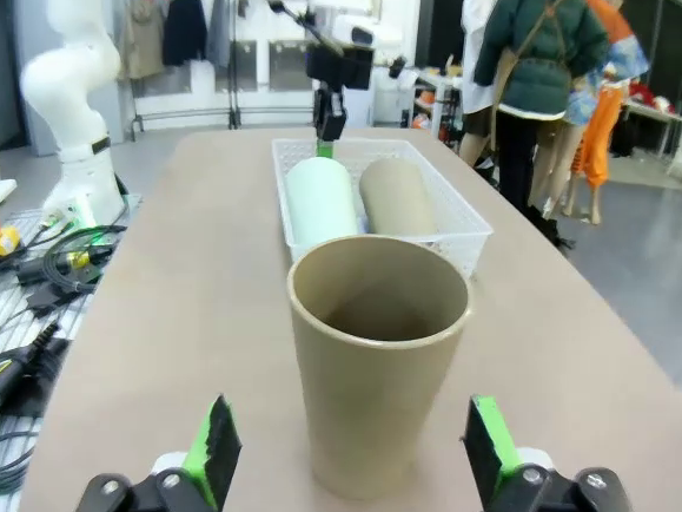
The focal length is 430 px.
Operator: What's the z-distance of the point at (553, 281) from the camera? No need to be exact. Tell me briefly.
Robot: The point at (553, 281) sits about 48 cm away.
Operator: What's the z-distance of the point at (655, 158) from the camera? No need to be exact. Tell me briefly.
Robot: The point at (655, 158) sits about 456 cm away.
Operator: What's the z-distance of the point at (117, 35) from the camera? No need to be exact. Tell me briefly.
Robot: The point at (117, 35) sits about 299 cm away.
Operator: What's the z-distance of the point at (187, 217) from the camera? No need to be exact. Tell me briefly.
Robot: The point at (187, 217) sits about 58 cm away.
